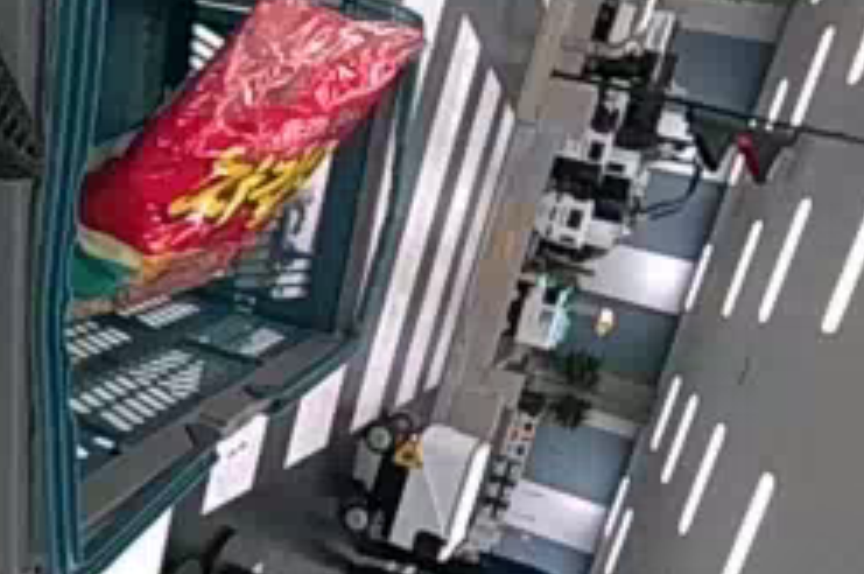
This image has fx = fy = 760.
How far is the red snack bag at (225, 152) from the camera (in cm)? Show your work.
Actual span ≈ 16.9 cm
Edges: (86, 295), (353, 22)
Span in pixels = √((353 - 86)² + (295 - 22)²) = 382 px
Distance from the camera = focal length × actual span / span in pixels = 760 × 16.9 / 382 = 33.6 cm
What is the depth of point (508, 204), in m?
6.734
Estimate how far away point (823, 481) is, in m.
4.726
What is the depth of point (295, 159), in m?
0.364
